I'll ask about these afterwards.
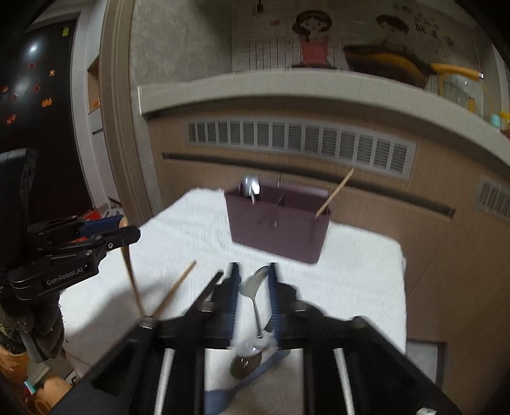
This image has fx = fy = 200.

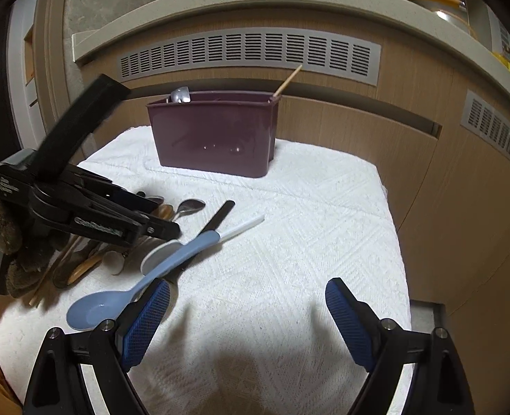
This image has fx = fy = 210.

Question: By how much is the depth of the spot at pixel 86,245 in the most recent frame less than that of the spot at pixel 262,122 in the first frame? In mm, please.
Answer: 224 mm

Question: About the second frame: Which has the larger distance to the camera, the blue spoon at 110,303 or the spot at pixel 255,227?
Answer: the spot at pixel 255,227

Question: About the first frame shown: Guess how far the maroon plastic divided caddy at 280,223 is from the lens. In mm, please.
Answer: about 313 mm

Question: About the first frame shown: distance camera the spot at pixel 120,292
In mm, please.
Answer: about 269 mm

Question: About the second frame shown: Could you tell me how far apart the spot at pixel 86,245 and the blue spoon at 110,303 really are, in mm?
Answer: about 94 mm

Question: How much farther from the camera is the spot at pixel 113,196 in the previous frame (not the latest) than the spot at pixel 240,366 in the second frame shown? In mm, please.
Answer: 1377 mm

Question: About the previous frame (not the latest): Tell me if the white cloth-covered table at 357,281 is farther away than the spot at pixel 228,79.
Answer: no

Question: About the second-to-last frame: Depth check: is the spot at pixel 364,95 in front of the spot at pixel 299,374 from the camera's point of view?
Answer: no

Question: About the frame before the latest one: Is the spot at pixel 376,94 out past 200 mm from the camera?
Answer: yes

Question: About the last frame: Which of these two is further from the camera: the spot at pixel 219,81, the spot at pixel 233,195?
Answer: the spot at pixel 219,81

